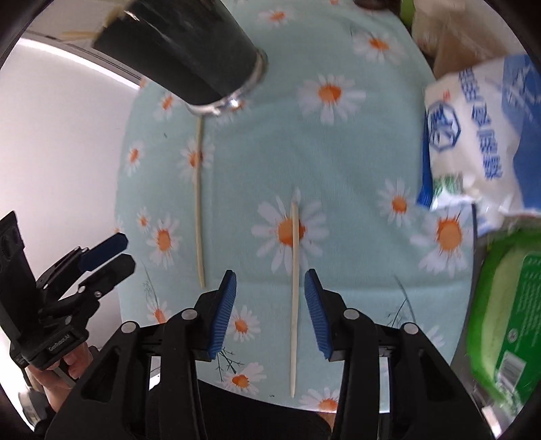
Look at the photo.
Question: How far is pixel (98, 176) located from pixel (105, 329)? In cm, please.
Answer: 106.0 cm

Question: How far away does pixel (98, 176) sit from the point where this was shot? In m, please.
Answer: 1.033 m

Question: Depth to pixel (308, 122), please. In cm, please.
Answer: 16.8 cm

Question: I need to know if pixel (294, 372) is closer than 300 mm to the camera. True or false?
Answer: true

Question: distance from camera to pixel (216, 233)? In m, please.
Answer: 0.199 m

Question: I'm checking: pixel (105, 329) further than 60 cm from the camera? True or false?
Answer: true

